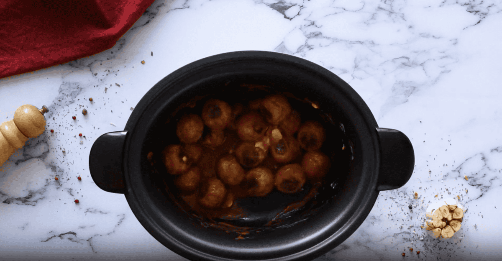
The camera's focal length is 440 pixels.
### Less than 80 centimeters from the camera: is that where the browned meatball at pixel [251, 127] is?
yes

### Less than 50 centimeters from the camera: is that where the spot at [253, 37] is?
no

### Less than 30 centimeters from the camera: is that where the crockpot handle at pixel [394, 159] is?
no

